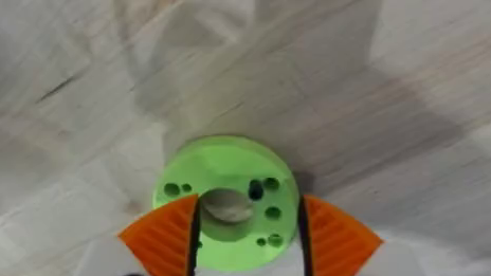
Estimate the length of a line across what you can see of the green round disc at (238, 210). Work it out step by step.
Physical size: about 8.6 cm
Endpoints: (188, 144), (274, 257)
Apparent size = sqrt((274 - 188)^2 + (257 - 144)^2) = 142 px
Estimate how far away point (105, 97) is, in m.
0.219
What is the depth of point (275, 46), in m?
0.197
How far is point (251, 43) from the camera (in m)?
0.197
